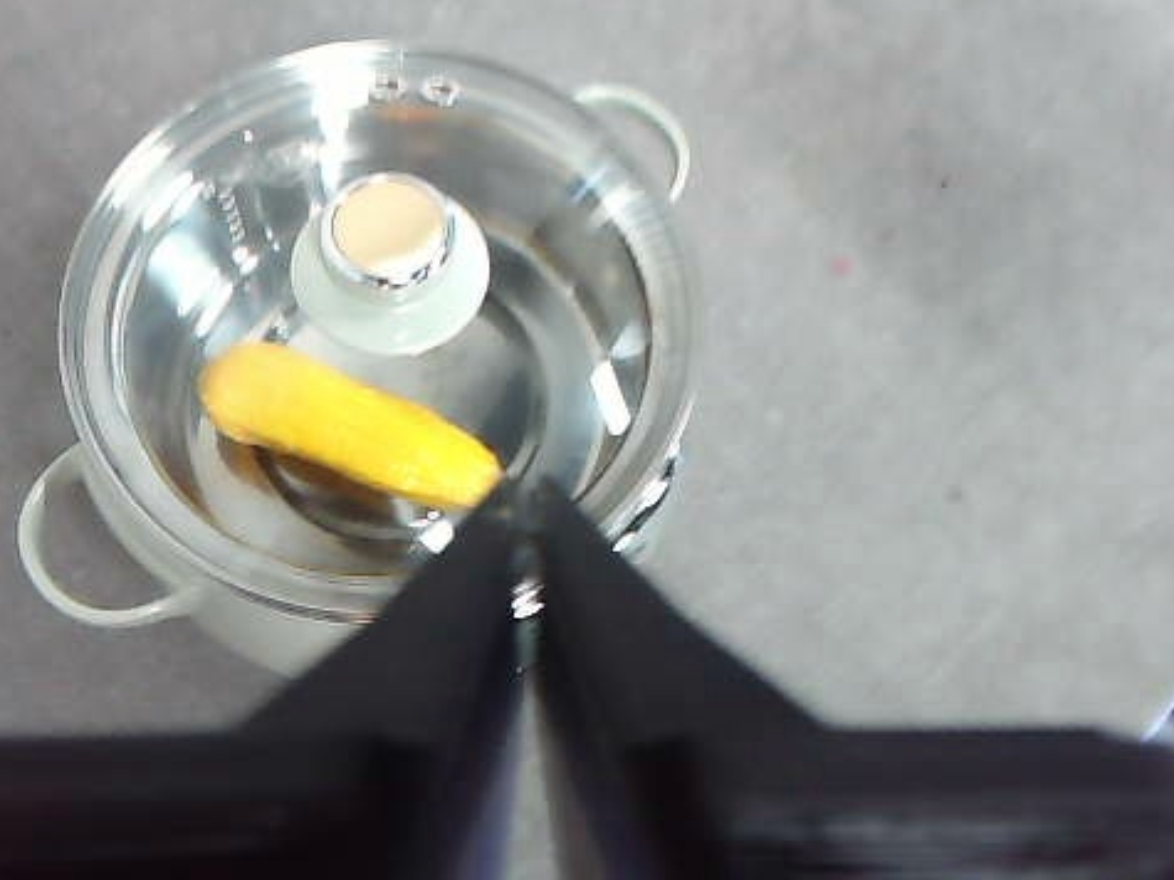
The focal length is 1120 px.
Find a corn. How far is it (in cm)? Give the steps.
Pixel: (268, 396)
Edges: (201, 373), (498, 475)
Size in the image = √((498 − 201)² + (475 − 373)²) = 314 px
Real size ≈ 13.0 cm
Distance = focal length × real size / size in the image = 1120 × 13.0 / 314 = 46.4 cm
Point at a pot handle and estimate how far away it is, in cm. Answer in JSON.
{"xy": [58, 596], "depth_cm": 49.9}
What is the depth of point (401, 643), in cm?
9.0
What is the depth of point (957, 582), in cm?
53.7
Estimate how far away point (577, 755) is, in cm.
9.5
